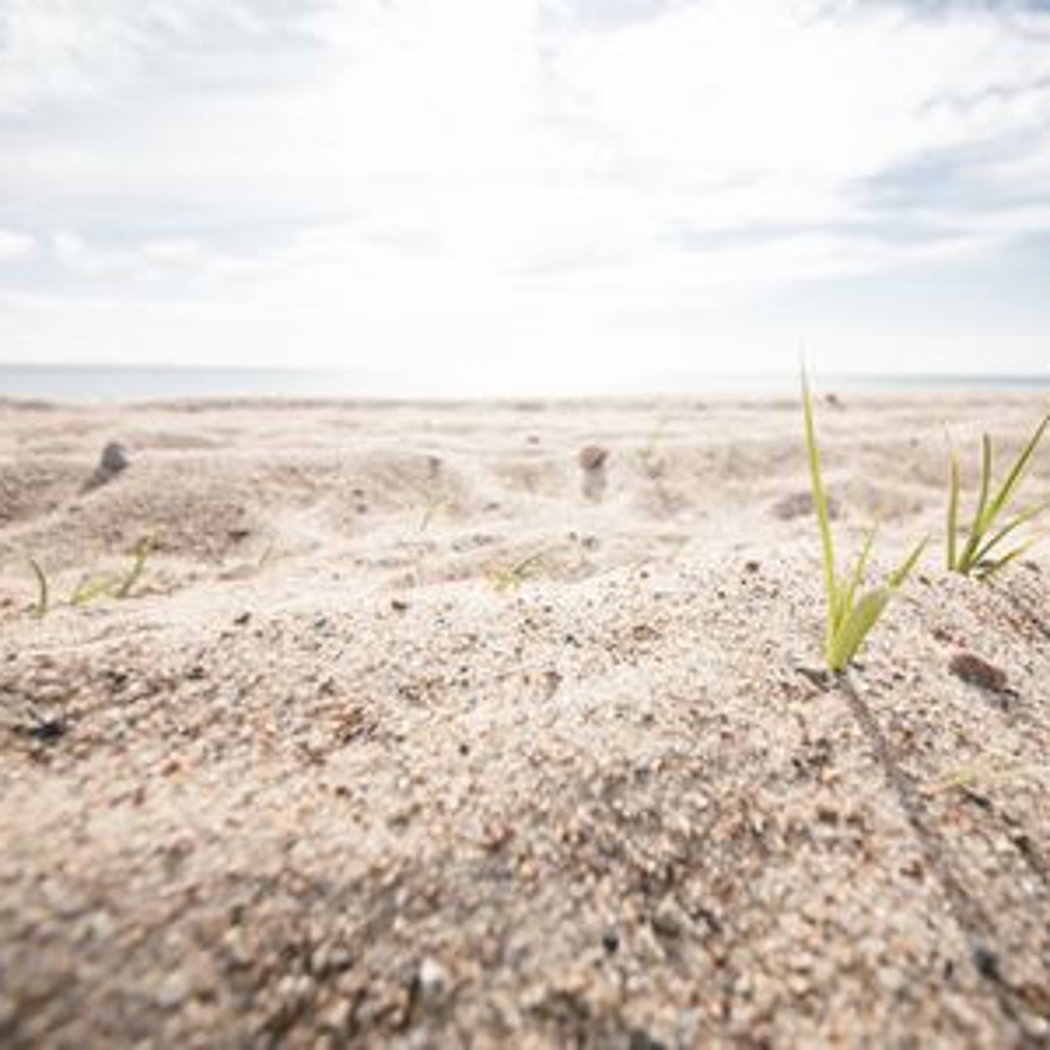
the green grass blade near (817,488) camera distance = 36.3 cm
